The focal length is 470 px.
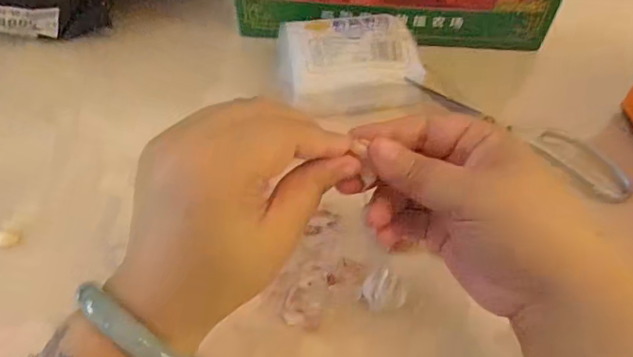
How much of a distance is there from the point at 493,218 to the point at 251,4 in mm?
354

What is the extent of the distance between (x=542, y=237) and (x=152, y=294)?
0.176 meters

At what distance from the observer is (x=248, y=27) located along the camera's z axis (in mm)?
500

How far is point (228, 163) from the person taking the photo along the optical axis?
8.01 inches

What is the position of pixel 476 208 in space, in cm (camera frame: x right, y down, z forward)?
(7.5, 1.4, 22.0)

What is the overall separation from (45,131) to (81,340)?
0.267 m

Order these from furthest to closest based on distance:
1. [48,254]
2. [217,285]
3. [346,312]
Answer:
[48,254]
[346,312]
[217,285]

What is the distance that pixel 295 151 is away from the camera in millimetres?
211

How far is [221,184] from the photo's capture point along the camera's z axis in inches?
7.98

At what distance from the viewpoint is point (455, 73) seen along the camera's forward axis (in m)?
0.603

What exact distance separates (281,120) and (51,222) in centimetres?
25.4

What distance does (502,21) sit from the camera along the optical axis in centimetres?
47.8

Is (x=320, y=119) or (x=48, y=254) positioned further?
(x=320, y=119)

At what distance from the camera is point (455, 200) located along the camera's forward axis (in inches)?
8.74

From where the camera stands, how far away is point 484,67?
58.8 centimetres

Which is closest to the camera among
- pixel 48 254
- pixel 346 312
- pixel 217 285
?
pixel 217 285

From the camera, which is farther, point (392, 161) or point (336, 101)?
point (336, 101)

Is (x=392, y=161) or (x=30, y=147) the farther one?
(x=30, y=147)

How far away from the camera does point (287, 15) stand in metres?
0.481

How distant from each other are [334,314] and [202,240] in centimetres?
13.8

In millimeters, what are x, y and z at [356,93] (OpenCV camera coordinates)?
(35, -75, 417)

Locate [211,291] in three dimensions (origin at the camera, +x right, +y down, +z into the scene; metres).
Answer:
(-0.046, 0.050, 0.212)

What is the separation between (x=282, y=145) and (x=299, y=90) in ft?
0.697
